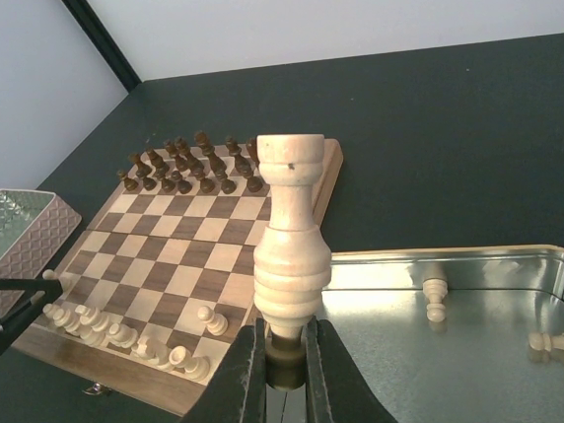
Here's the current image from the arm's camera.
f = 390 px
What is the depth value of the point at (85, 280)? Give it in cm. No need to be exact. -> 40 cm.
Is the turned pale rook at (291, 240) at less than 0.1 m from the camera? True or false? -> True.
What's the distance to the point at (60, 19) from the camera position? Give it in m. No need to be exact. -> 0.72 m.
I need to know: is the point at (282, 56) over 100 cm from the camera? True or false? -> False.
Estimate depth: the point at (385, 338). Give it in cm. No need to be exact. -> 27 cm.
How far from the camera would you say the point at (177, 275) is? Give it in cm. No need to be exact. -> 35 cm.
